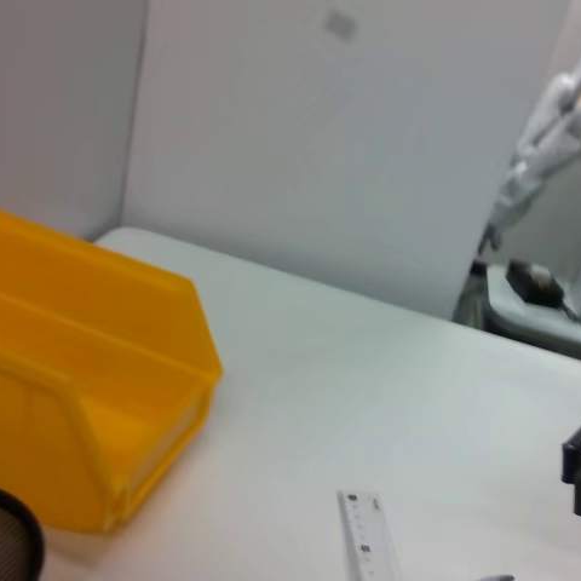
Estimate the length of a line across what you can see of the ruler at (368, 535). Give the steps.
True size: about 3.0 cm
Edges: (344, 539), (388, 532)
Apparent size = sqrt((388 - 344)^2 + (539 - 532)^2) = 45 px
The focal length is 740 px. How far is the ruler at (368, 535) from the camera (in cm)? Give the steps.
Depth = focal length * true size / apparent size = 740 * 3.0 / 45 = 49.3 cm
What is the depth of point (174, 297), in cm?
48.8
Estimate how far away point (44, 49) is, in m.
0.599
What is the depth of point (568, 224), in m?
2.495
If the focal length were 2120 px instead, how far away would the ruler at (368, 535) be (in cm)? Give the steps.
Depth = focal length * true size / apparent size = 2120 * 3.0 / 45 = 141.3 cm
